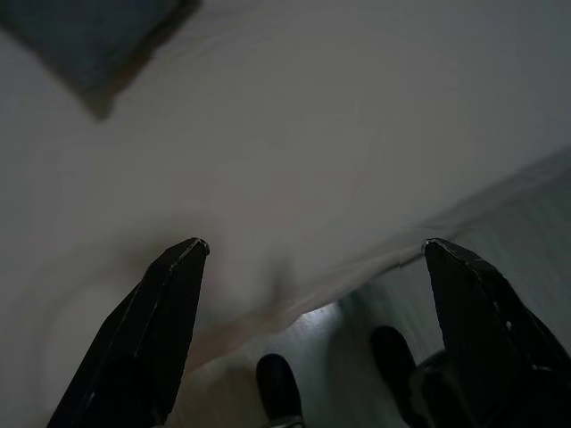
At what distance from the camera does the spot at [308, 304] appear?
27.0 centimetres

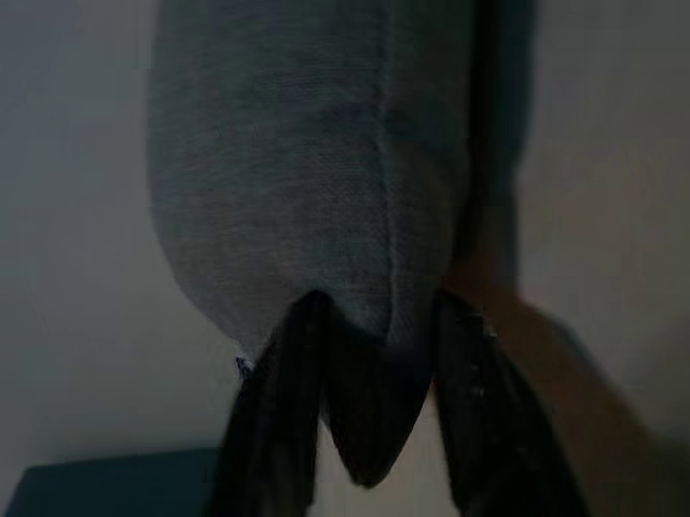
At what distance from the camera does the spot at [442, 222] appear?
10.3 centimetres

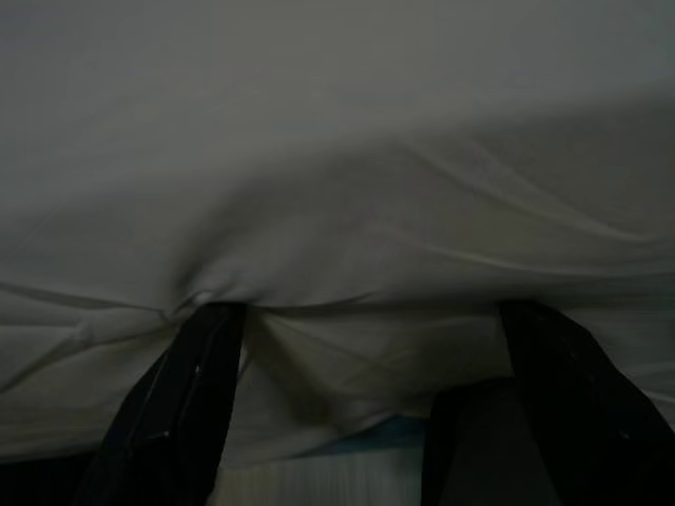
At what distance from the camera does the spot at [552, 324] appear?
8.9 centimetres

